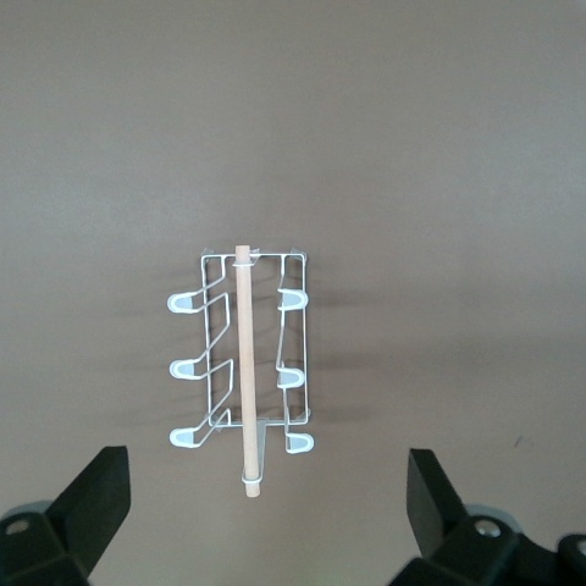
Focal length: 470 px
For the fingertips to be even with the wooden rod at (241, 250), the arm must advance 28.3 centimeters.
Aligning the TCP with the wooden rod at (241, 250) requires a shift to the left.
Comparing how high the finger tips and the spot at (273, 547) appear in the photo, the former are higher.
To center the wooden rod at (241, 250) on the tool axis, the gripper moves 4.3 centimeters left and 8.2 centimeters up.
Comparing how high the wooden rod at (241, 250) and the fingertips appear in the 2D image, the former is higher.
